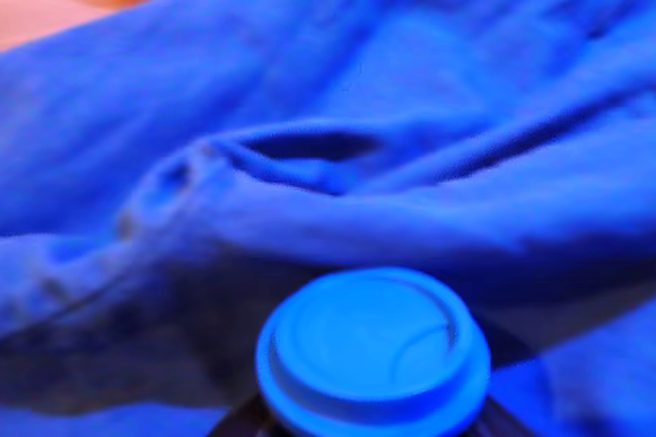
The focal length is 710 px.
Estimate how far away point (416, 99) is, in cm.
19.2
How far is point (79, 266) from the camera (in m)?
0.116
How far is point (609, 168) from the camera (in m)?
0.137
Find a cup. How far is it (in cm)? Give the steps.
Pixel: (373, 359)
Endpoints: (293, 436), (489, 353)
Span in pixels = sqrt((489 - 293)^2 + (436 - 353)^2) = 213 px
Physical span ≈ 3.0 cm
Depth = focal length * physical span / span in pixels = 710 * 3.0 / 213 = 10.0 cm
